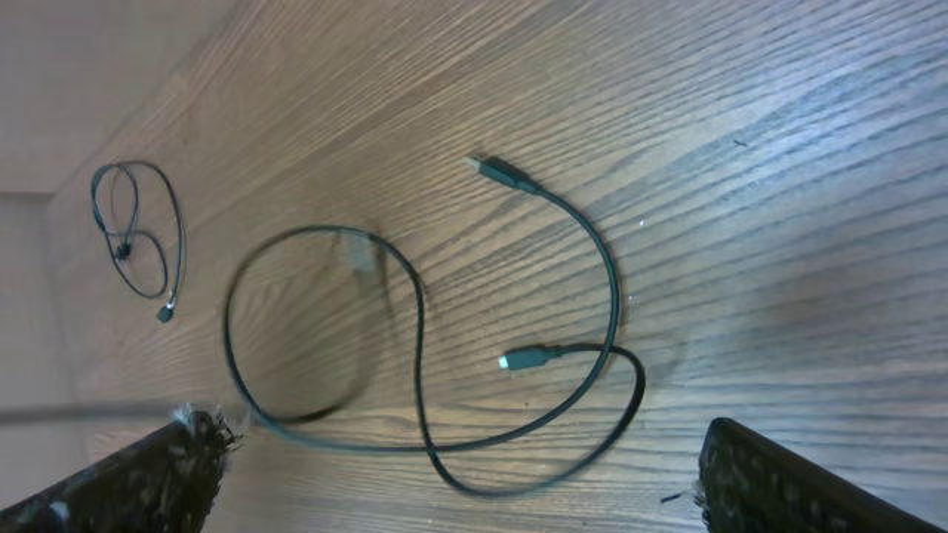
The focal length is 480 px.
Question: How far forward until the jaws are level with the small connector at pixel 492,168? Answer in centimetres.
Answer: 22.0cm.

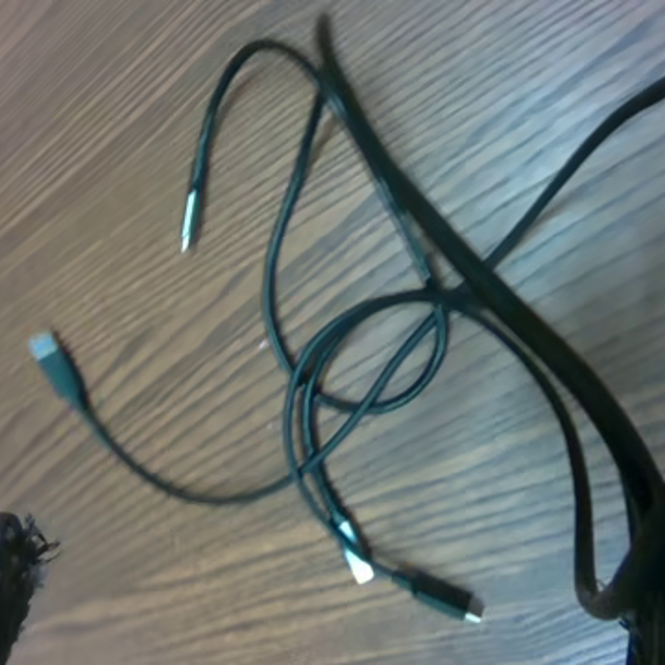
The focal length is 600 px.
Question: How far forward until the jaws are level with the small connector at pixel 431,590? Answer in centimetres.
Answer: 12.5cm.

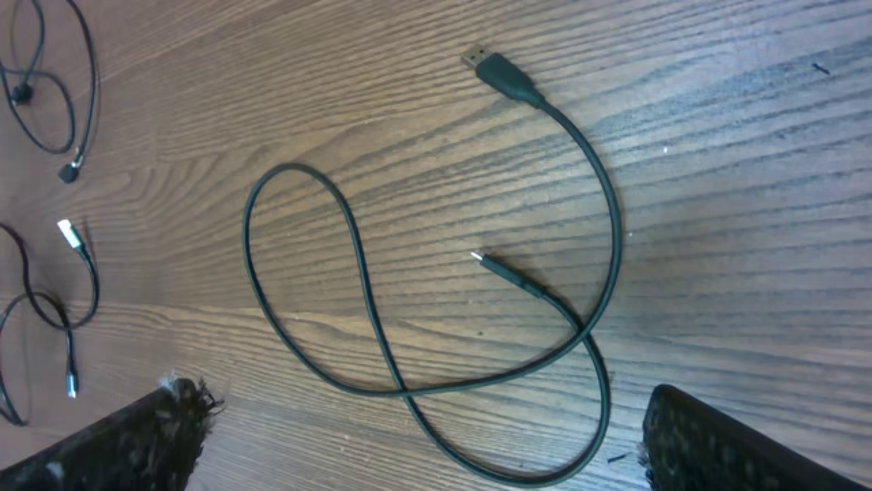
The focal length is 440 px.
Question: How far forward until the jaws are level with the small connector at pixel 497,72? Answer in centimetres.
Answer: 16.5cm.

